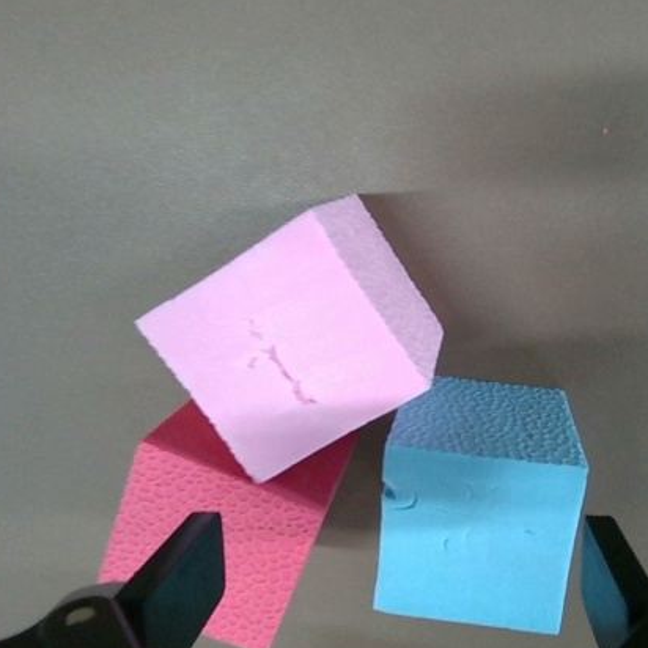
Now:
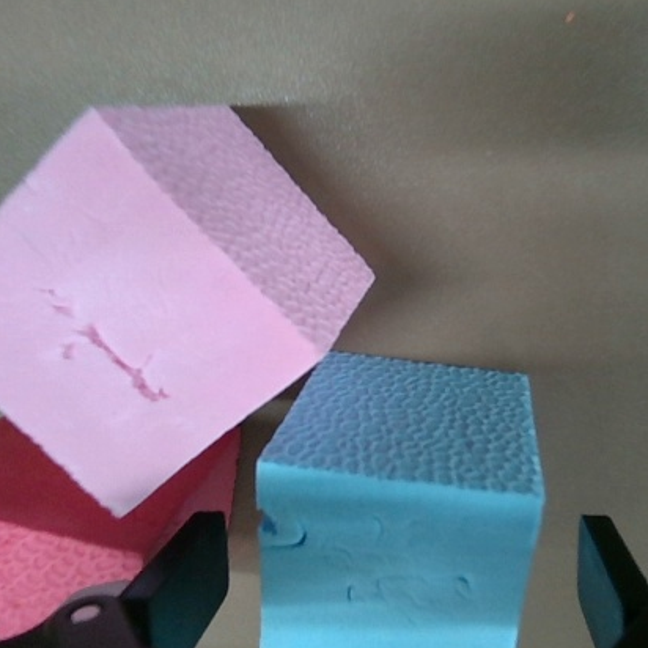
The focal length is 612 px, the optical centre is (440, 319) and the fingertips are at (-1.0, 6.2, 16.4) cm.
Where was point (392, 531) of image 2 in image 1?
[479, 496]
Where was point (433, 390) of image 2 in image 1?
[496, 400]
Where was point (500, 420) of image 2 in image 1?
[550, 420]
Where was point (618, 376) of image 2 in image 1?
[635, 390]
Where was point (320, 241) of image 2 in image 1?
[414, 302]
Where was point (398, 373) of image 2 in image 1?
[468, 389]
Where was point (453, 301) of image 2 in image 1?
[507, 337]
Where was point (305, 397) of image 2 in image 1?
[403, 406]
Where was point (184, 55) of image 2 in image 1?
[323, 154]
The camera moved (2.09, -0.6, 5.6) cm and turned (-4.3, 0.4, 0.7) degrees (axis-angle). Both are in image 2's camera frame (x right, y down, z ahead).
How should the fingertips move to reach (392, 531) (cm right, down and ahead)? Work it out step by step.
Match in image 1: (479, 496)
Lens distortion: small
Corrected for the turn = (479, 496) rotated by (4.3, -0.4, -0.7) degrees = (476, 447)
Disparity in x = 476 - 392 = 84 px
Pixels from centre = 476 - 440 = 36 px
Depth = (focal length * move right - pixels from centre * move ahead) / disparity = (612 * 2.09 - 36 * 5.6) / 84 = (1279.08 - 201.6) / 84 = 1077.48 / 84 = 12.8 cm
Right of the camera = (x - centre x) * depth / focal length = (392 - 440) * 12.8 / 612 = -1.0 cm
Down from the camera = (y - centre y) * depth / focal length = (531 - 319) * 12.8 / 612 = 4.4 cm
From the fingertips = (right, down, depth) - fingertips = (-1.0, 4.4, 12.8) - (-1.0, 6.2, 16.4) = (0.0, -1.8, -3.6) cm
Between the fingers? no
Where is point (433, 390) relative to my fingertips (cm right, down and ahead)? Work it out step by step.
Match in image 1: (496, 400)
Lens distortion: small
Corrected for the turn = (496, 400) rotated by (4.3, -0.4, -0.7) degrees = (492, 353)
Disparity in x = 492 - 433 = 59 px
Pixels from centre = 492 - 440 = 52 px
Depth = (focal length * move right - pixels from centre * move ahead) / disparity = (612 * 2.09 - 52 * 5.6) / 59 = (1279.08 - 291.2) / 59 = 987.88 / 59 = 16.7 cm
Right of the camera = (x - centre x) * depth / focal length = (433 - 440) * 16.7 / 612 = -0.2 cm
Down from the camera = (y - centre y) * depth / focal length = (390 - 319) * 16.7 / 612 = 1.9 cm
From the fingertips = (right, down, depth) - fingertips = (-0.2, 1.9, 16.7) - (-1.0, 6.2, 16.4) = (0.8, -4.3, 0.3) cm
Between the fingers? no
